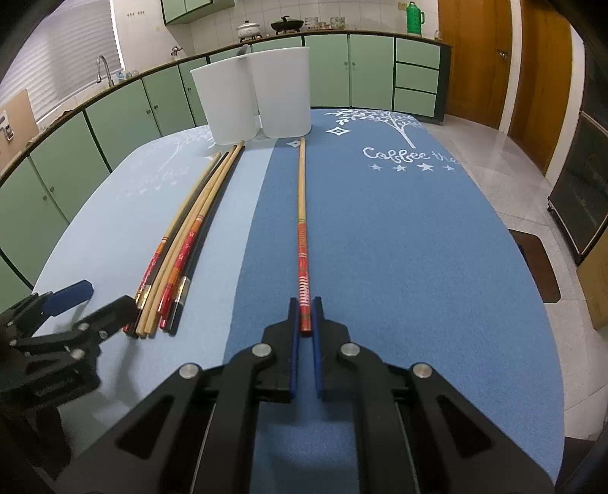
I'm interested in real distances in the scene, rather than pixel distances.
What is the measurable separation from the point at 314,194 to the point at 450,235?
11.7 centimetres

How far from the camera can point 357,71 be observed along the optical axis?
1.443 m

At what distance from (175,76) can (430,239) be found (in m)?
2.081

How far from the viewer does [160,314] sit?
0.123m

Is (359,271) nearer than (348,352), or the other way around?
(348,352)

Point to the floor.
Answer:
(539, 212)

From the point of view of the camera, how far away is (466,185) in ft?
0.631

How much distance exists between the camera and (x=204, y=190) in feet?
0.690

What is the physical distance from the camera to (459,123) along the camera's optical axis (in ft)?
5.487

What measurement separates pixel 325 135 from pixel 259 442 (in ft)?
1.023

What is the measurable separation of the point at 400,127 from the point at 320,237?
25.0 centimetres

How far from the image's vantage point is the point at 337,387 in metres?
0.064

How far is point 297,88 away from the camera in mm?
231

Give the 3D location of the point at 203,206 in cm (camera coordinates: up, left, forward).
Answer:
(3.7, 8.9, 18.8)

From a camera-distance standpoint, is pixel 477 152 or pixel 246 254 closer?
pixel 246 254

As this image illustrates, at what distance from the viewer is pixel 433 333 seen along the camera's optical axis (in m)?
0.109

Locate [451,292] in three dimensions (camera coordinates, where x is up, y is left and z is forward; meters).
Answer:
(-0.028, -0.092, 0.123)

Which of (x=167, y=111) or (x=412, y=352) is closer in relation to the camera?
(x=412, y=352)

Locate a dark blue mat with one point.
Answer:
(399, 247)
